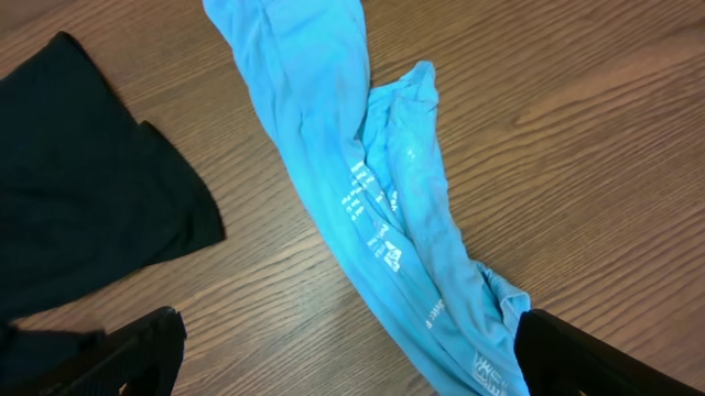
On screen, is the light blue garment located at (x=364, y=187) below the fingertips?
no
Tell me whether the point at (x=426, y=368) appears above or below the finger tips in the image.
below
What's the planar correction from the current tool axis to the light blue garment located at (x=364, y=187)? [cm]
1.2cm to the right, 6.4cm down
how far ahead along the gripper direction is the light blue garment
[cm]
approx. 24.6cm
